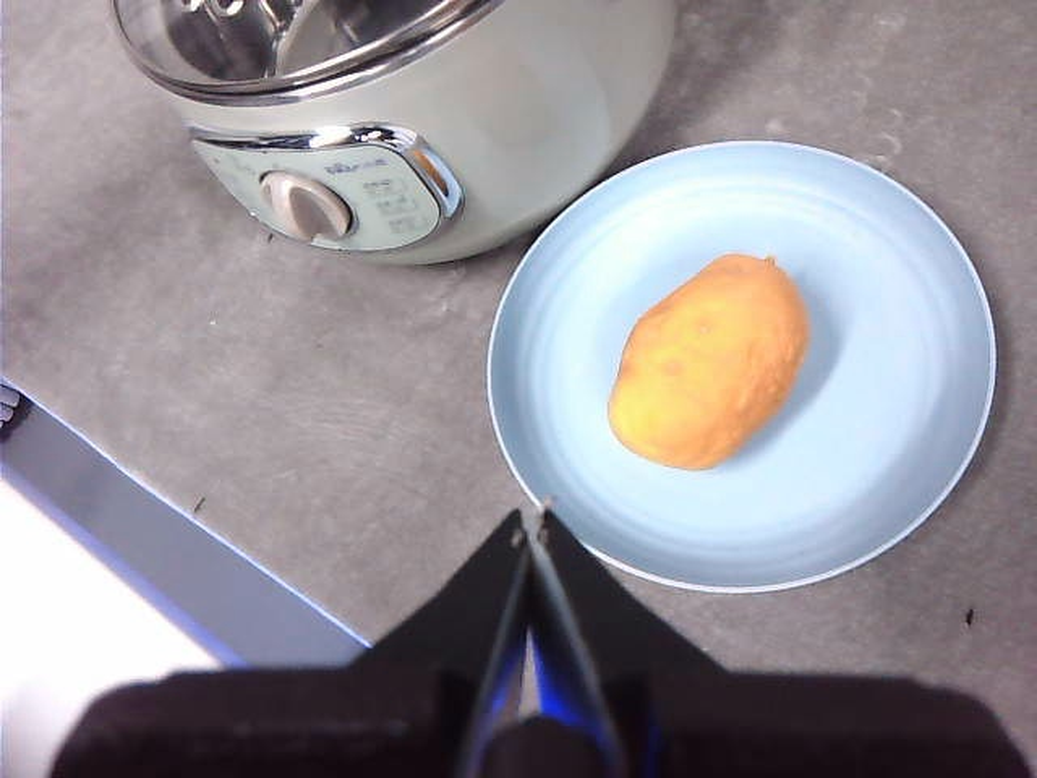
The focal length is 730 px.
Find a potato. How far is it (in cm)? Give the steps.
Position in the image: (710, 363)
Edges: (627, 445), (791, 281)
Apparent span = √((791 - 627)² + (445 - 281)²) = 232 px
Real span ≈ 8.9 cm
Distance from the camera = focal length × real span / apparent span = 730 × 8.9 / 232 = 28.0 cm
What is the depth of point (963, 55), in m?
0.346
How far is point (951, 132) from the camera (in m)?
0.334
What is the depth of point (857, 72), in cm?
36.0
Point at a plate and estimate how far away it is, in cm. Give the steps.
Position in the image: (872, 438)
Edges: (488, 366), (994, 366)
Apparent span = 994 - 488 = 506 px
Real span ≈ 19.9 cm
Distance from the camera = focal length × real span / apparent span = 730 × 19.9 / 506 = 28.7 cm
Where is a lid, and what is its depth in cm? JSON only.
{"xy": [200, 47], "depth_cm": 33.5}
